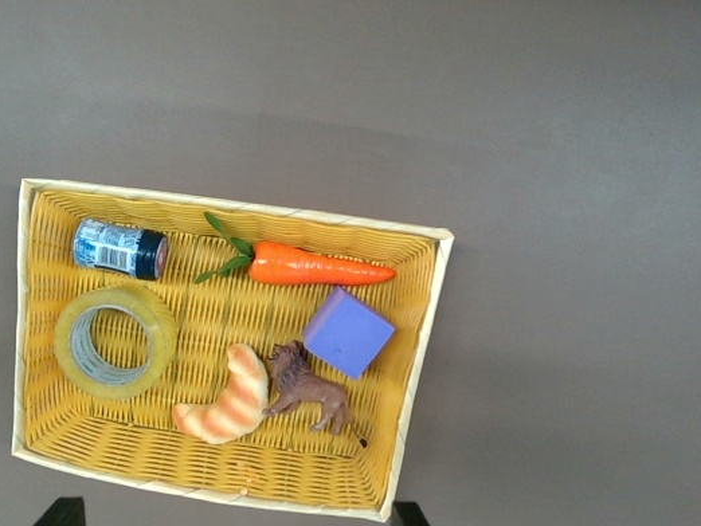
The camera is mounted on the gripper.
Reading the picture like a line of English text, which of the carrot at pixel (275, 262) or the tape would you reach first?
the tape

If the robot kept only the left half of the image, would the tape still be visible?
yes

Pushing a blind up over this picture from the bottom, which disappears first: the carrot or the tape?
the tape

